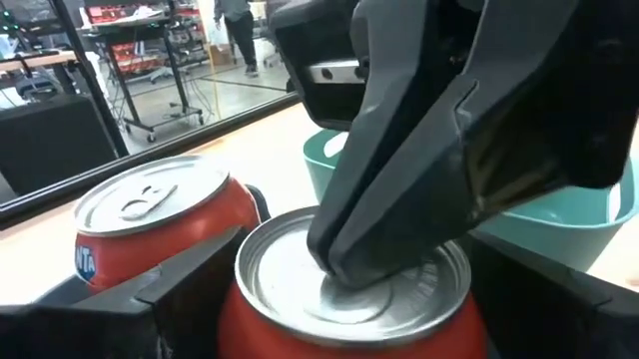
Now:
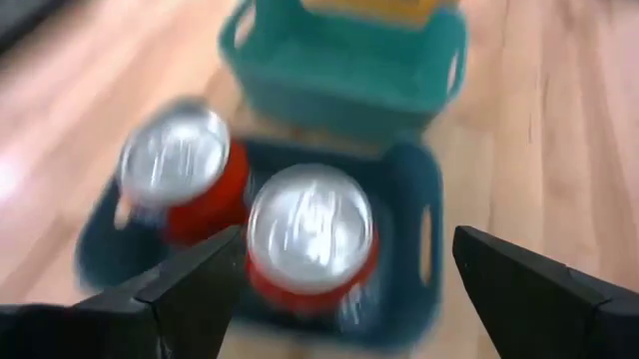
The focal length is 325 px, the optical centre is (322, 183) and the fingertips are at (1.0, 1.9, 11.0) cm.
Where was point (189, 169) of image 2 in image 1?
[159, 201]
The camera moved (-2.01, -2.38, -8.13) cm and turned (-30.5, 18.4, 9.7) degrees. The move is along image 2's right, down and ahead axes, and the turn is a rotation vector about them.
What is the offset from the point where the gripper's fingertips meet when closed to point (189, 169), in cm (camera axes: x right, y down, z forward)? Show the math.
Match in image 1: (159, 201)
Lens distortion: small
Corrected for the turn = (159, 201) rotated by (30.5, -18.4, -9.7) degrees = (-46, 45)
Disparity in x = -46 - 189 = -235 px
Pixels from centre = -46 - 322 = -368 px
Depth = (focal length × move right - pixels from centre × move ahead) / disparity = (325 × (-2.01) - (-368) × (-8.13)) / (-235) = (-653.25 - 2991.84) / (-235) = -3645.09 / (-235) = 15.5 cm
Right of the camera = (x - centre x) × depth / focal length = (189 - 322) × 15.5 / 325 = -6.3 cm
Down from the camera = (y - centre y) × depth / focal length = (169 - 183) × 15.5 / 325 = -0.7 cm
From the fingertips = (right, down, depth) - fingertips = (-6.3, -0.7, 15.5) - (1.0, 1.9, 11.0) = (-7.3, -2.6, 4.5) cm
Between the fingers? no
